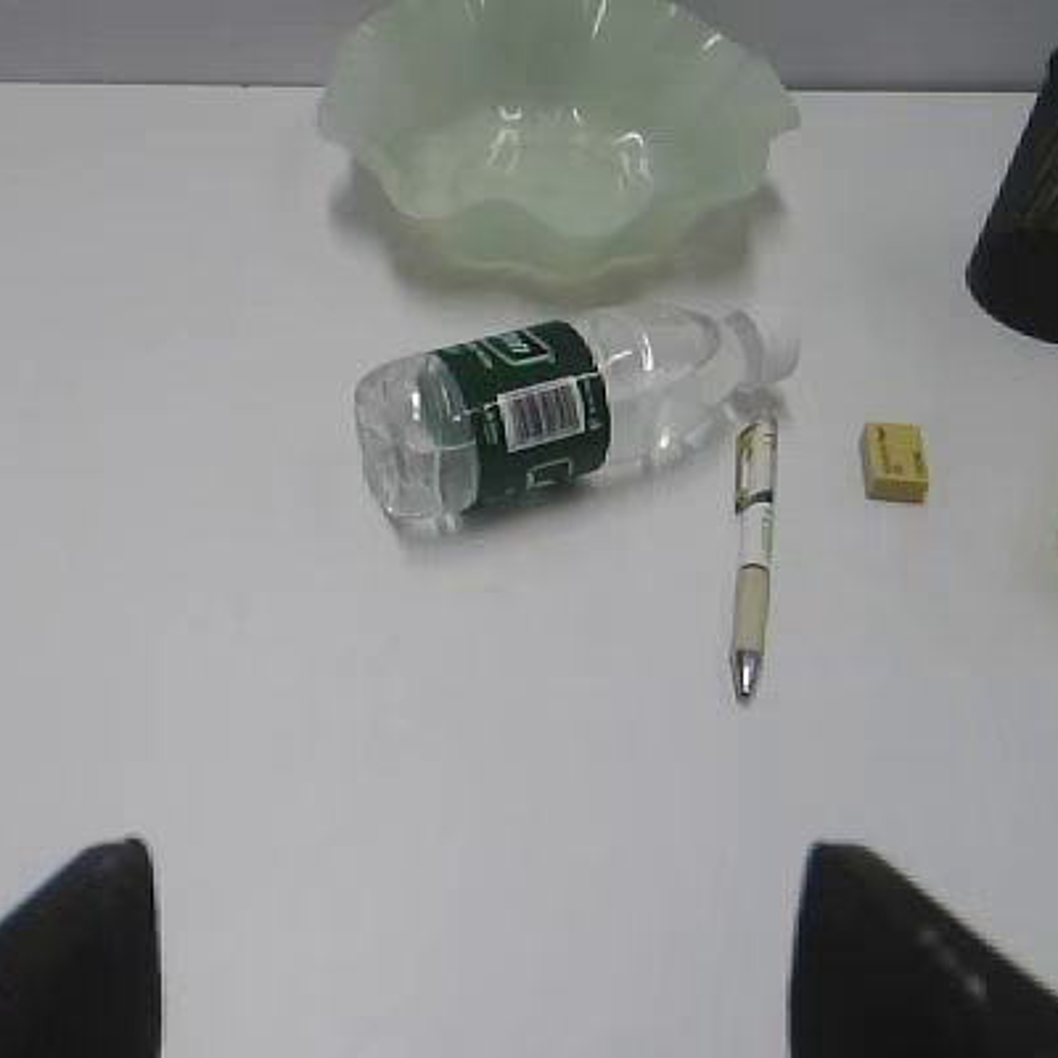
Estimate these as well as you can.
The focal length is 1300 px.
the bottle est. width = 54 millimeters
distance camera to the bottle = 442 millimeters
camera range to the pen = 505 millimeters
